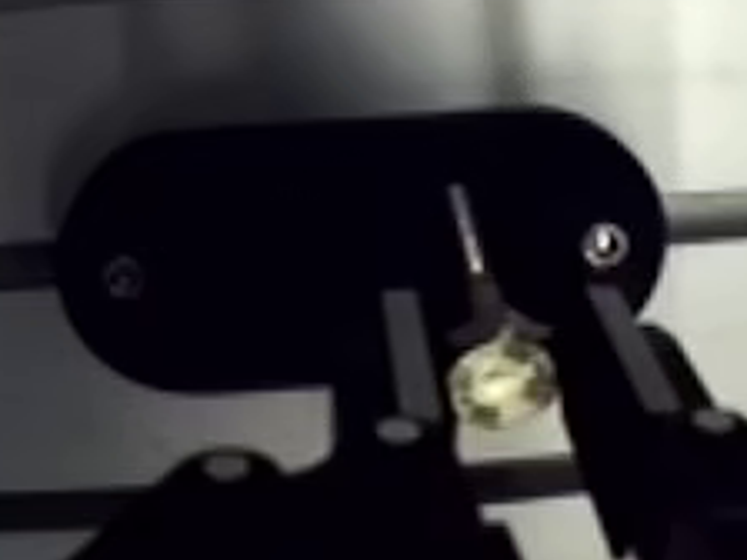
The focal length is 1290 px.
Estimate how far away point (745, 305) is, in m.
0.228
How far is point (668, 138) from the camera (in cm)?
21.8
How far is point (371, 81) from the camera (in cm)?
21.4
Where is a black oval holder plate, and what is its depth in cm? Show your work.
Position in the image: (241, 235)
Endpoints: (55, 271), (663, 230)
Apparent span = √((663 − 55)² + (271 − 230)²) = 609 px
Physical span ≈ 10.4 cm
Distance = focal length × physical span ÷ apparent span = 1290 × 10.4 ÷ 609 = 22.0 cm
